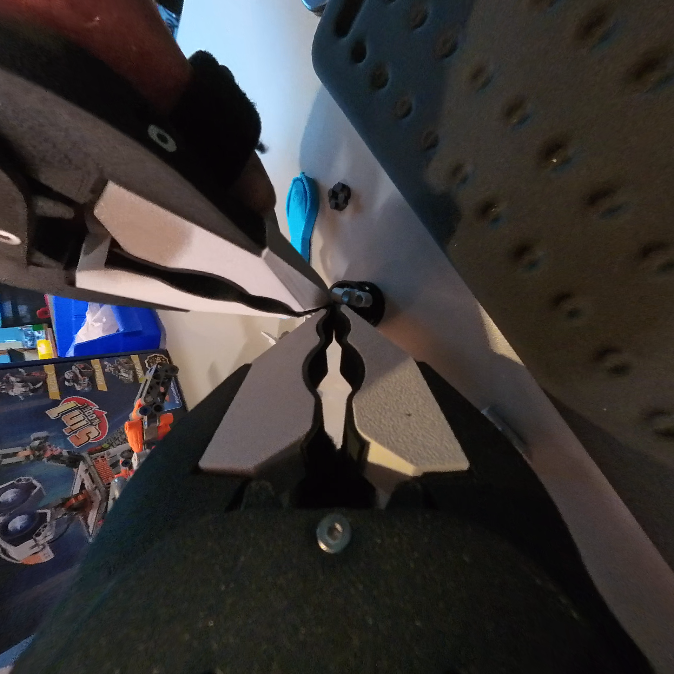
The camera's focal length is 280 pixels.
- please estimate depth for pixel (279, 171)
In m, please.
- About 0.215 m.
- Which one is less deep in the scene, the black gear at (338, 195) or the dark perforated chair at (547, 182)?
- The dark perforated chair.
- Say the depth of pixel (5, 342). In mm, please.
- About 4871 mm.
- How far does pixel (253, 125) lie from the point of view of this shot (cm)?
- About 8.4 cm.
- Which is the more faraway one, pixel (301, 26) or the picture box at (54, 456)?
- The picture box at (54, 456).
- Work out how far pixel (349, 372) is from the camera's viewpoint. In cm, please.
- About 10.8 cm.
